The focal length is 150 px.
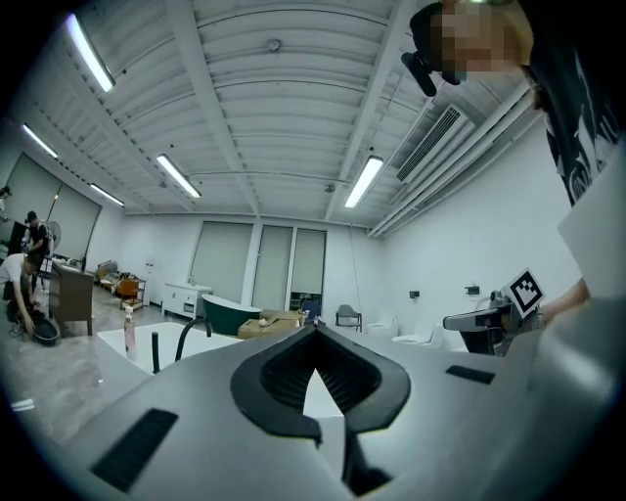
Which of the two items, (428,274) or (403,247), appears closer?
(428,274)

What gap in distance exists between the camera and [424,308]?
2.137 meters

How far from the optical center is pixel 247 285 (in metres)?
3.222

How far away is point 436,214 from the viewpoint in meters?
2.039

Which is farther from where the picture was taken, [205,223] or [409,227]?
[205,223]

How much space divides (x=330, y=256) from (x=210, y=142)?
328.8 centimetres

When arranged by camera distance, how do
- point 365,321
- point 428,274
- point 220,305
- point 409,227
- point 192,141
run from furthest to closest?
point 365,321 → point 409,227 → point 220,305 → point 428,274 → point 192,141

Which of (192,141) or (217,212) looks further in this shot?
(217,212)

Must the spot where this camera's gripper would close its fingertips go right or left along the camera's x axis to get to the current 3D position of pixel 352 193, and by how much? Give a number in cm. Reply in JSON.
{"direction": "right", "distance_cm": 63.9}

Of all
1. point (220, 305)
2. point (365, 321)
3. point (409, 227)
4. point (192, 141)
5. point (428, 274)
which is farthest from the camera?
point (365, 321)

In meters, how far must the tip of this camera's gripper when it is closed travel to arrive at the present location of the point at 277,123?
2.224

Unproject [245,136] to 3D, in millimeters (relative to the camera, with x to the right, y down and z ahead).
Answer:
(-945, -1608, 1647)

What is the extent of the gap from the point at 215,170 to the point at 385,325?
440.7 cm

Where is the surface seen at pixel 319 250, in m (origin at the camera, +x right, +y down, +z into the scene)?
(0.165, -0.016, 3.770)

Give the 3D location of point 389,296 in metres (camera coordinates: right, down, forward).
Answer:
(1.850, 1.094, 3.247)

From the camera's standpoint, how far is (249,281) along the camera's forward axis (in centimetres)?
325.2

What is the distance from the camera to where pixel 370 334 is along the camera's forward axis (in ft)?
8.119

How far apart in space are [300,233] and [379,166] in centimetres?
253.9

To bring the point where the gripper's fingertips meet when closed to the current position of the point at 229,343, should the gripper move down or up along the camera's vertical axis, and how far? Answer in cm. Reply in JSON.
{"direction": "down", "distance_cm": 65.2}

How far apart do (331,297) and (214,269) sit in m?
2.964

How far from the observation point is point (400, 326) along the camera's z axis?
2.650 meters

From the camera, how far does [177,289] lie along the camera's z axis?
250.4cm

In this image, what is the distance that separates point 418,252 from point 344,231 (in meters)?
1.858

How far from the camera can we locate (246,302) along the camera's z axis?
311.6 centimetres

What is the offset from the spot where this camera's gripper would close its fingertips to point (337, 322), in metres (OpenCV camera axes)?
(0.495, 1.372, 2.675)

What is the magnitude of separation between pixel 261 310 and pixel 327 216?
2529 mm

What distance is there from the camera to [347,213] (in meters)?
3.545
